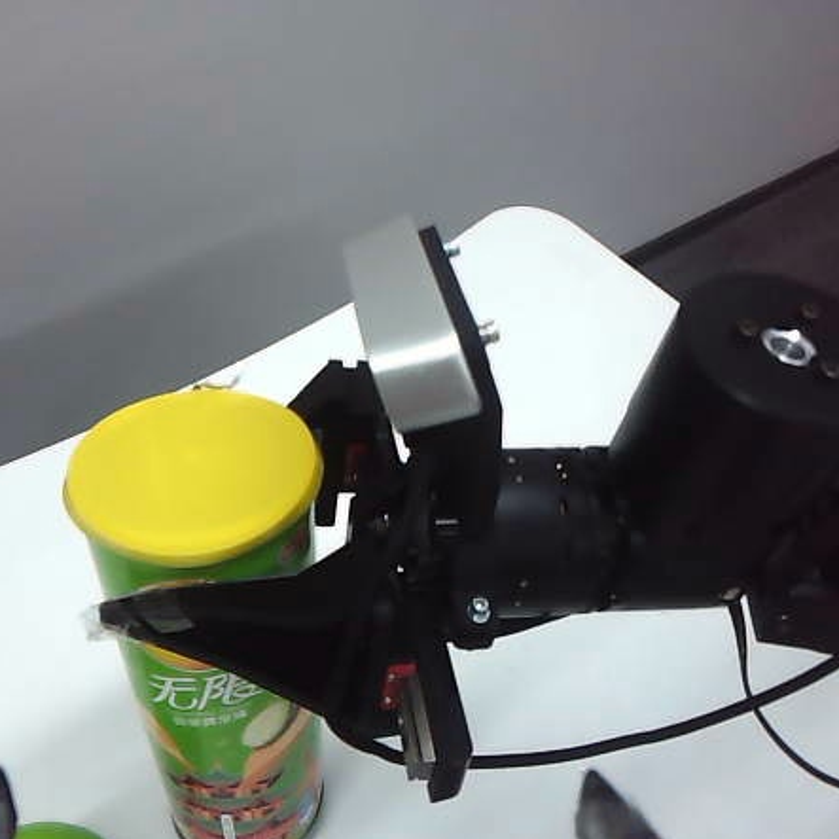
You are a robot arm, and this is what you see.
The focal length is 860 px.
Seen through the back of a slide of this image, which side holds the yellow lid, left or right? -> Right.
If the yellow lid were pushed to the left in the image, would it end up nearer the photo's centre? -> No.
